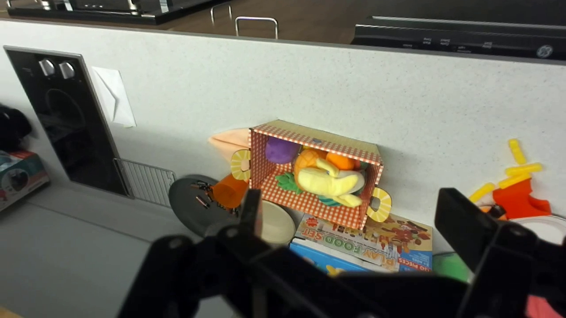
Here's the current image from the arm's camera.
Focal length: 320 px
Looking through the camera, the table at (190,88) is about 31 in away.
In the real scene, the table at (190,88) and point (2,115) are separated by 32 in, point to point.
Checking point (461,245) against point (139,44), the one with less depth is point (461,245).
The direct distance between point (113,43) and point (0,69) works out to 21 in.
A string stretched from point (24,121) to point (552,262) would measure 56 in.
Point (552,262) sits 4 in from the camera.
